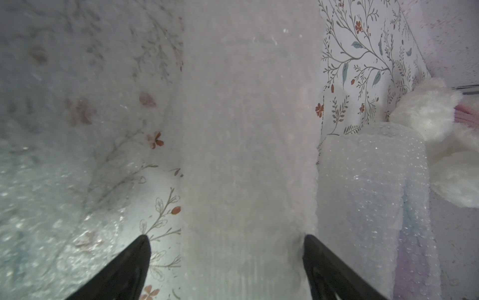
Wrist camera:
Right or left: which way to slide the gripper toward the bubble wrap at <373, 189>?
right

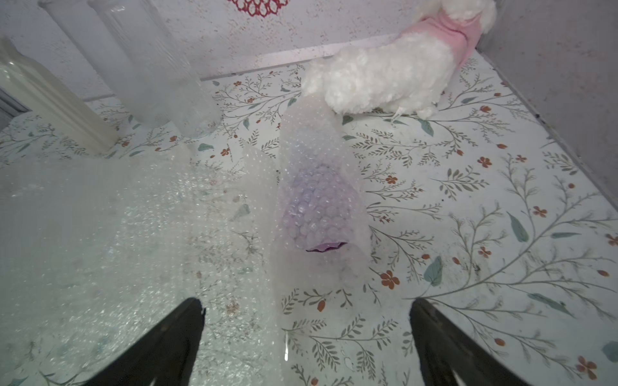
Right or left: which way to slide the gripper toward the bubble wrap sheet at <125, 236>?
left

